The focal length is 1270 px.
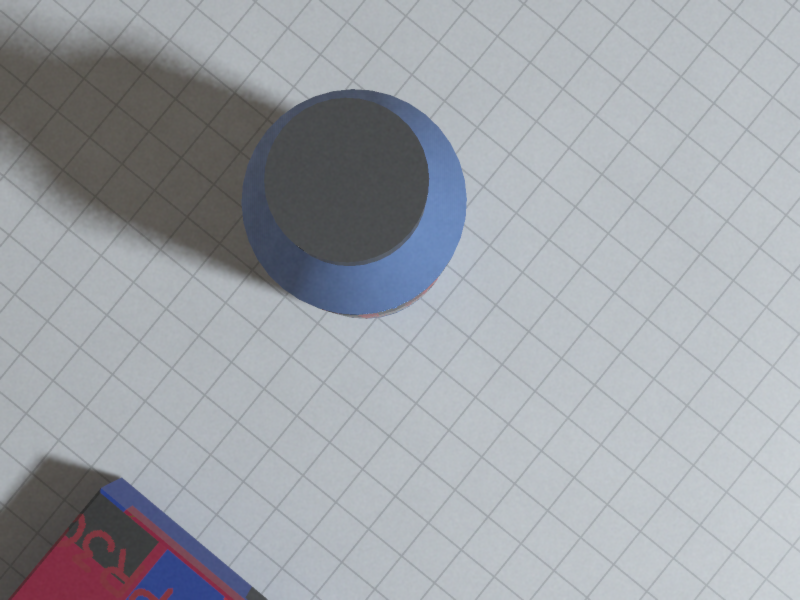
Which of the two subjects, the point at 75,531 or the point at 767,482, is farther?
the point at 767,482

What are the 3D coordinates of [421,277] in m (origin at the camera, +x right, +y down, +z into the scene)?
(0.004, -0.005, 0.262)

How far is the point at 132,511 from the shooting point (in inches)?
12.84

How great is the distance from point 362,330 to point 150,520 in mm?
76

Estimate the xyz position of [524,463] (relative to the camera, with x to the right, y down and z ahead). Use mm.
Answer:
(34, 45, 349)

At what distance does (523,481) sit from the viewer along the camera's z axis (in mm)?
349

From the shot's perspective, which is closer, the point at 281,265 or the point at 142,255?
the point at 281,265

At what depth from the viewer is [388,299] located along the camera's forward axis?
26.3 centimetres

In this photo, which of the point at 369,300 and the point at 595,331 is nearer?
the point at 369,300

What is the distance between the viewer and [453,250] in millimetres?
266

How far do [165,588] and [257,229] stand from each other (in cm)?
11.2

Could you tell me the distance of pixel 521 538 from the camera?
13.72 inches

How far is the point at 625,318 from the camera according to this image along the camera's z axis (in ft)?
1.149

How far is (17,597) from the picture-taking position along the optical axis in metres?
0.322

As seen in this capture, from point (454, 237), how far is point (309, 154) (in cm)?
4.6

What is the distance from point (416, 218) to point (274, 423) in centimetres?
13.5

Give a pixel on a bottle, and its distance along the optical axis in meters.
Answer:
[354,203], 0.230 meters

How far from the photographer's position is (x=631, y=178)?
35.1 cm
